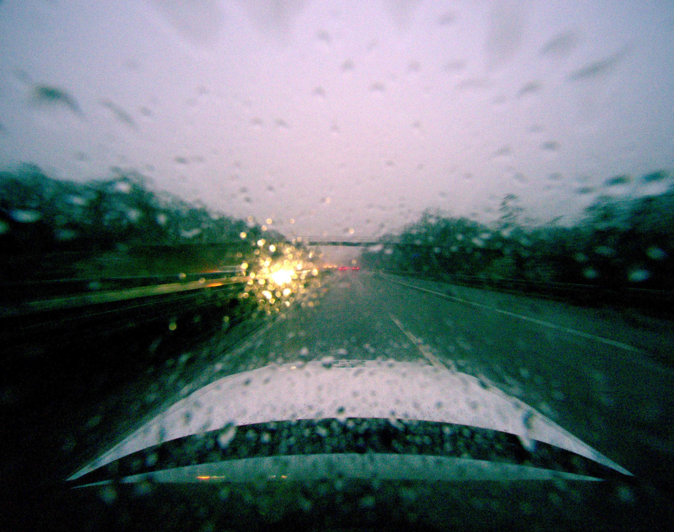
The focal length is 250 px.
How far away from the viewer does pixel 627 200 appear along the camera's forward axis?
31116 millimetres

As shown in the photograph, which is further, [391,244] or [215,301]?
[391,244]

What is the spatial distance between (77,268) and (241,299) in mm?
42800

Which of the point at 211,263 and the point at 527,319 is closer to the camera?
the point at 527,319

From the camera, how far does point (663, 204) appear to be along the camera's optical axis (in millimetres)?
36239

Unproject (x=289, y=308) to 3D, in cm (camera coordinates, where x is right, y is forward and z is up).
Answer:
(-196, 939, -163)

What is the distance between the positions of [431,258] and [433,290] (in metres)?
30.2

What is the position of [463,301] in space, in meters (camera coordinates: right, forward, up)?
(5.36, 11.13, -1.61)

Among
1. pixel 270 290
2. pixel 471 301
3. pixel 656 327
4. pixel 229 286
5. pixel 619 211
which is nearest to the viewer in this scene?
pixel 656 327

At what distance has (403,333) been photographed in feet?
19.3

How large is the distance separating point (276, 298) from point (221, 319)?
4.76 meters

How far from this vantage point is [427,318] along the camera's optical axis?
7368 millimetres

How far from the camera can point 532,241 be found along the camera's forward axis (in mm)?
36054

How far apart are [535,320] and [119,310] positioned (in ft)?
31.2

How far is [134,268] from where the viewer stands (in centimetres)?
3345

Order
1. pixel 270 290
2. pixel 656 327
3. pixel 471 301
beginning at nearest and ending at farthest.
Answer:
pixel 656 327 < pixel 471 301 < pixel 270 290

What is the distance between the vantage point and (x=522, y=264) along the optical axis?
29174 millimetres

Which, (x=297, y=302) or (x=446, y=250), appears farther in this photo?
(x=446, y=250)

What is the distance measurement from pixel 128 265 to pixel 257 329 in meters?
37.7

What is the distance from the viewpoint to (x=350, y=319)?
726cm

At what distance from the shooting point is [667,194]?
123ft

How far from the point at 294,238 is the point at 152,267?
2187 centimetres

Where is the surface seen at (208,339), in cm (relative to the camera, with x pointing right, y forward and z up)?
(-278, 528, -156)
